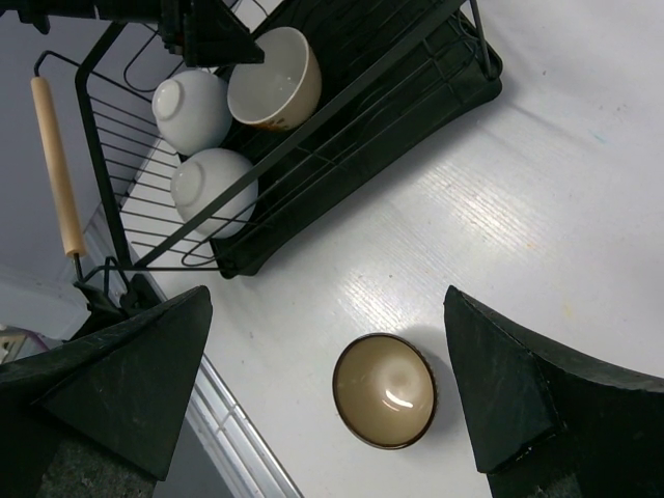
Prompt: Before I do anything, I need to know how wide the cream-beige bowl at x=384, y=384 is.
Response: 106 millimetres.

